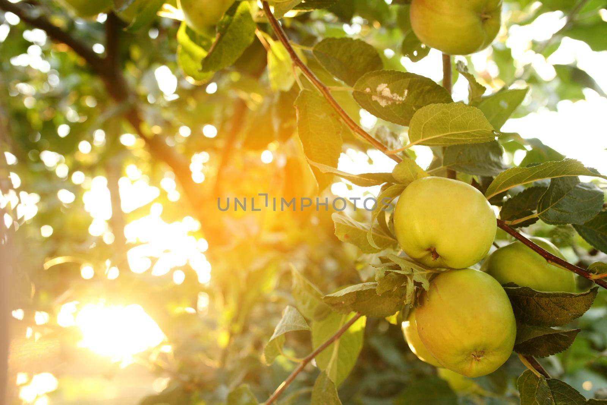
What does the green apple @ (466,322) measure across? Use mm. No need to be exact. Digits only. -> 72
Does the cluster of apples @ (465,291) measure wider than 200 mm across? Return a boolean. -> false
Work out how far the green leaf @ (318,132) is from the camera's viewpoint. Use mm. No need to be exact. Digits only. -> 411
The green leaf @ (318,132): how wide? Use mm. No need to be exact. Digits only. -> 32
